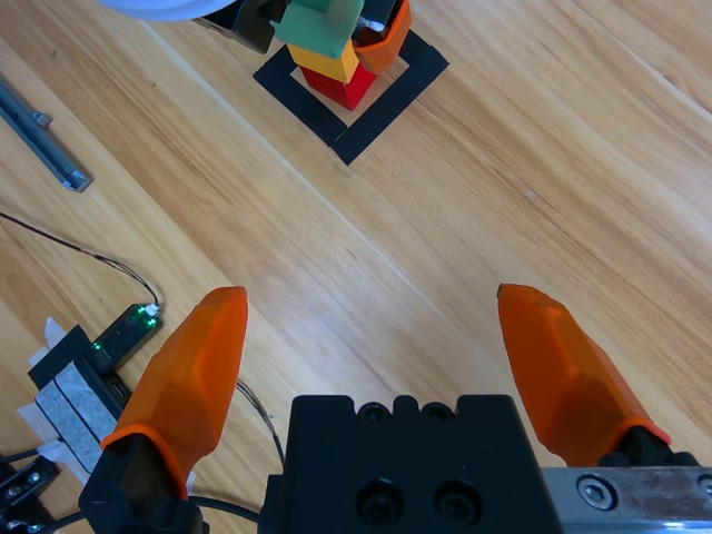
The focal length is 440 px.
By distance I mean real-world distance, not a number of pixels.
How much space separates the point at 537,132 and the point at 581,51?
0.064 metres

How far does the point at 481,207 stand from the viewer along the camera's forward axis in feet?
0.985

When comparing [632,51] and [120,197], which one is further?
[120,197]

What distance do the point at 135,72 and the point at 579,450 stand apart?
38.1 centimetres

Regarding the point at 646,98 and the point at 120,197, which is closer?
the point at 646,98

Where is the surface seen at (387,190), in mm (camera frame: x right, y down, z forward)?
(23, -60, 309)

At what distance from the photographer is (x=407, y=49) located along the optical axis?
1.025ft

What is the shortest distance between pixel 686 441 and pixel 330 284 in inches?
9.97

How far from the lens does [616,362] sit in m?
0.284

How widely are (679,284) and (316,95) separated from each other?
11.01 inches

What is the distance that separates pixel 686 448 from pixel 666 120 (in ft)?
0.706

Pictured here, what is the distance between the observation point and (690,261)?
282 mm

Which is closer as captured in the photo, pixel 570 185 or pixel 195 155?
pixel 570 185

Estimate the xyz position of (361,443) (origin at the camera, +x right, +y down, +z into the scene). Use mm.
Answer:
(1, 28, 73)

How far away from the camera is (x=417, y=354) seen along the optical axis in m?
0.300

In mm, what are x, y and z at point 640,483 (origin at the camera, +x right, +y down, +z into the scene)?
(49, 35, 74)

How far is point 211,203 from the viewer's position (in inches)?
12.73

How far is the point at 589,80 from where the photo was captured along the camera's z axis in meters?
0.296

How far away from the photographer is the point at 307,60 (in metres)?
0.265

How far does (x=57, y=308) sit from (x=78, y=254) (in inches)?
1.77

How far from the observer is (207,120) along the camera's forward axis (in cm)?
32.7
